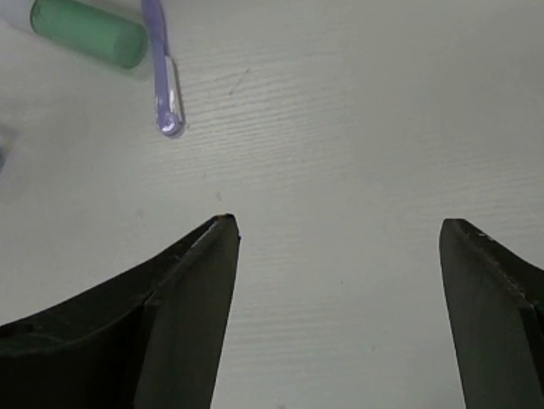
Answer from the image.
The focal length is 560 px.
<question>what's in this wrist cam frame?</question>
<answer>Two dark gripper fingers over a pale, faintly grained surface, with a green cylindrical item and a slim purple object near the top left.</answer>
<question>Can you tell how far the spot at (x=246, y=146) is from the camera? Round it. Tell me briefly.</question>
<answer>Its depth is about 0.36 m.</answer>
<question>the green tube seen at (x=71, y=23) or the spot at (x=47, y=320) nearer to camera
Tell me briefly.</question>
<answer>The spot at (x=47, y=320) is closer.</answer>
<question>How far does the camera sit from the spot at (x=95, y=307)? Round it. Tell me briefly.</question>
<answer>The depth is 0.09 m.</answer>
<question>Depth to the purple stick seen at (x=162, y=68), please. Round it. Tell me briefly.</question>
<answer>0.37 m from the camera.</answer>
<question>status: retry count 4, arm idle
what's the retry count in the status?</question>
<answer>4</answer>
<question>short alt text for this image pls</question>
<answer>Open gripper above a mostly bare pale tabletop</answer>
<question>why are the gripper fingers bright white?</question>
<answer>They aren't, they're black/dark.</answer>
